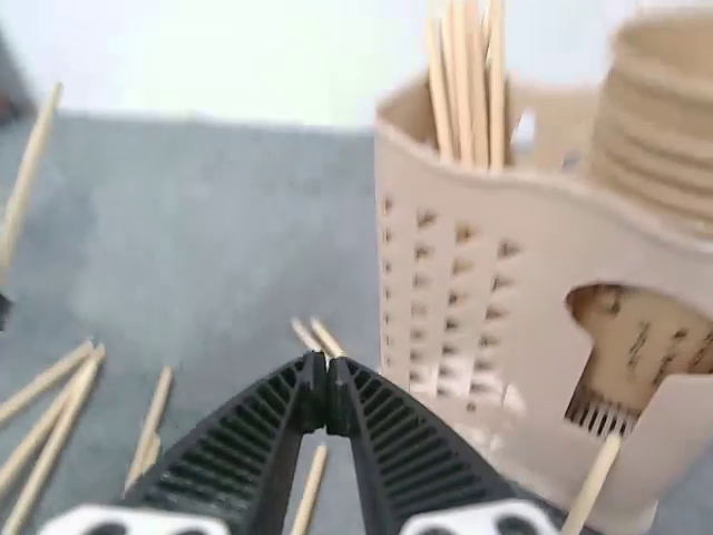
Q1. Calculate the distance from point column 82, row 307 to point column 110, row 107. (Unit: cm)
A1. 29.6 cm.

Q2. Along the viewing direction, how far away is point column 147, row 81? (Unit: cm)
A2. 51.2 cm.

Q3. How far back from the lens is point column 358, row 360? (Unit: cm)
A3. 29.7 cm.

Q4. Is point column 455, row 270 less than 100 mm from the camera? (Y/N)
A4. N.

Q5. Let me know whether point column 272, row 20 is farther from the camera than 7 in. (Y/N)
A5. Y.

